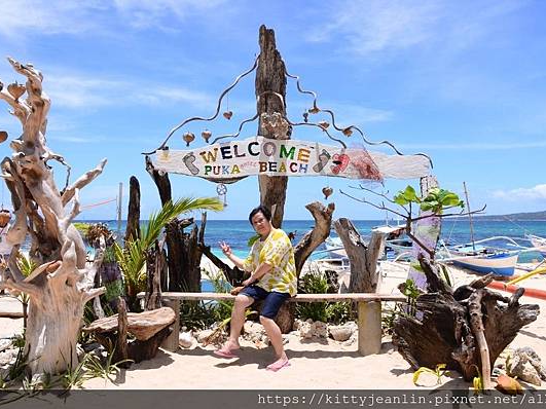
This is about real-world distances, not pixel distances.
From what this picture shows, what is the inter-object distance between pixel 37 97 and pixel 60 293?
5.61ft

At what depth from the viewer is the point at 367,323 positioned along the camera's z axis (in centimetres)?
565

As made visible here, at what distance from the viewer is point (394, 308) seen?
22.1 feet

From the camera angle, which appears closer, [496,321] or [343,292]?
[496,321]

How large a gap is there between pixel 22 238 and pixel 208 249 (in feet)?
9.58

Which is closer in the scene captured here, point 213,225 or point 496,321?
point 496,321

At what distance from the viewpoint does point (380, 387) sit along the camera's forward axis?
4.48m

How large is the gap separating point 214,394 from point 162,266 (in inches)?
95.3

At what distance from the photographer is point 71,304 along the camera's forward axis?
4.56 m

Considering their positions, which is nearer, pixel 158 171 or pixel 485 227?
pixel 158 171

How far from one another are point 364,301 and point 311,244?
140cm

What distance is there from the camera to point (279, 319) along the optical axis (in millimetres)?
6540

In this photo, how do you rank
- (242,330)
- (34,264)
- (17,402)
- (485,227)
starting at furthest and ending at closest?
(485,227), (242,330), (34,264), (17,402)

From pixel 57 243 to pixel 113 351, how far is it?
1.14m

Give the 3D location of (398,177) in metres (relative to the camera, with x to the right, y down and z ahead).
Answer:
(1.64, -0.36, 6.95)

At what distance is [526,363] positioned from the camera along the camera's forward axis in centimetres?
460

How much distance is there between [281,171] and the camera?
6.78 meters

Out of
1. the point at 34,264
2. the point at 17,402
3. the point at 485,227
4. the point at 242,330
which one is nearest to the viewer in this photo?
the point at 17,402

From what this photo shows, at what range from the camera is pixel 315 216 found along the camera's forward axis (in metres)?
6.69

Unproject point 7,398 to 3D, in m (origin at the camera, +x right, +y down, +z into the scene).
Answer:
(-2.08, 1.52, 4.14)

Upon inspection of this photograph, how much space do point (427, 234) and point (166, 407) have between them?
409 centimetres

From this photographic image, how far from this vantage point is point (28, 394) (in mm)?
4206

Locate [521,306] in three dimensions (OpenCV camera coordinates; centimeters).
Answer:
(214, 88, 458)
